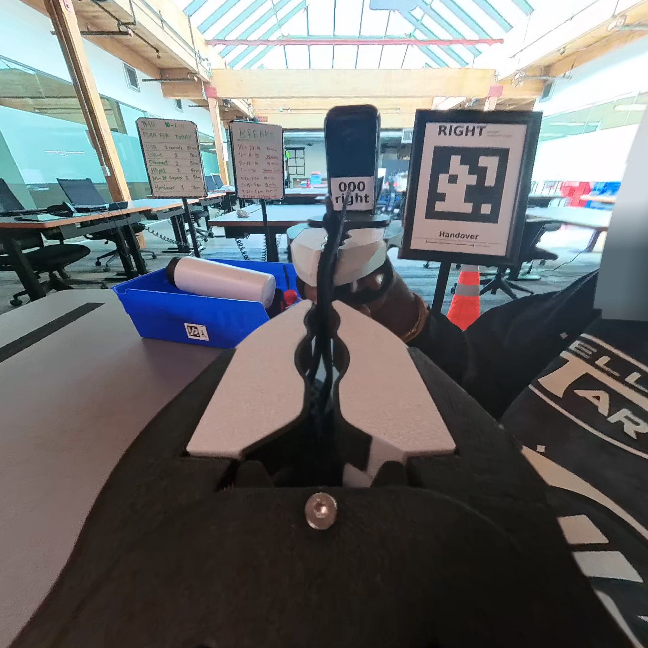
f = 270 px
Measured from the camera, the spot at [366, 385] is 0.080 meters away.
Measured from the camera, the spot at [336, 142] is 0.225 meters away.
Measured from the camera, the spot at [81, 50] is 3.275 meters away.
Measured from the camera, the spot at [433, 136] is 0.570 meters away.
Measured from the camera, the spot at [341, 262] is 0.148 meters away.
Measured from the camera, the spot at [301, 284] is 0.219 meters away.
